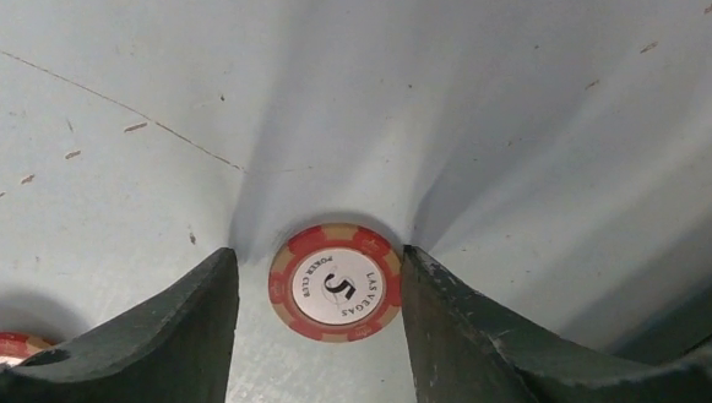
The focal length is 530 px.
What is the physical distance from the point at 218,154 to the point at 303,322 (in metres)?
0.057

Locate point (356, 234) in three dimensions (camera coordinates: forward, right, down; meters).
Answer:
(0.147, 0.000, 0.009)

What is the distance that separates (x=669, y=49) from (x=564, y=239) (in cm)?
5.5

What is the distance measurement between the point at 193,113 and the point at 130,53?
0.067 ft

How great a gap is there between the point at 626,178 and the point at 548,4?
5.3 centimetres

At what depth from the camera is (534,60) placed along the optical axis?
131 millimetres

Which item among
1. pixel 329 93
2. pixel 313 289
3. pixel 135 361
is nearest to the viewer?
pixel 135 361

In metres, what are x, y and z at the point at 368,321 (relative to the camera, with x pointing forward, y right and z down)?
(0.160, 0.003, 0.036)

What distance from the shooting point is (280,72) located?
0.129 meters

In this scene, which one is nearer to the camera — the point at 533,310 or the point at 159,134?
the point at 159,134

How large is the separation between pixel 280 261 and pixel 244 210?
1.8 cm

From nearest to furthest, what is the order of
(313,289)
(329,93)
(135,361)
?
1. (135,361)
2. (329,93)
3. (313,289)

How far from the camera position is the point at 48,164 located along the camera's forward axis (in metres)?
0.135

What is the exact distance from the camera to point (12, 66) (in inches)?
4.87

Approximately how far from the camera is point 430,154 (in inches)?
5.51

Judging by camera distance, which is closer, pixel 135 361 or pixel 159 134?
pixel 135 361

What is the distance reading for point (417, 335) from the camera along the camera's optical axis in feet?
0.395

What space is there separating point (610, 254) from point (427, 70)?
0.254 ft

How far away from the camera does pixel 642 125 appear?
14.0 cm

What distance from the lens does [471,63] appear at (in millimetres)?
131

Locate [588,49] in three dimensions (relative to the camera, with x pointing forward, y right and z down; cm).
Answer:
(13.1, 5.6, -3.7)

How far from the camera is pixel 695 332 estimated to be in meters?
0.148
